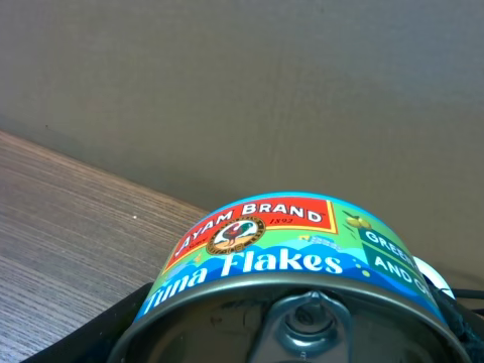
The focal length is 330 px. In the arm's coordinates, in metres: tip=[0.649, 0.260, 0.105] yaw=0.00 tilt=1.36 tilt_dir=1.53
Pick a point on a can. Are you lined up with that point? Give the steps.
Can: at (289, 283)
Spot straight below the gripper: (291, 300)
Error right in the picture ≈ -0.007 m
Error up in the picture ≈ -0.019 m, ignoring height (the point only appears above the landing spot because of the viewpoint)
Picture right, in the arm's axes = (cos(yaw), sin(yaw)) = (cos(0.00), sin(0.00)) = (1.000, 0.000)
Picture up, in the arm's axes = (-sin(yaw), cos(yaw)) = (0.000, 1.000)
Move = error right × picture right + error up × picture up = -0.007 × (1.000, 0.000) + (-0.019) × (0.000, 1.000) = (-0.007, -0.019) m
New position = tip + move = (0.649, 0.260) + (-0.007, -0.019) = (0.642, 0.241) m
Distance to move = √((-0.007)² + (-0.019)²) = 0.02025 m
Lined up (within 0.02 m)? 0.02025 ≥ 0.02, so no
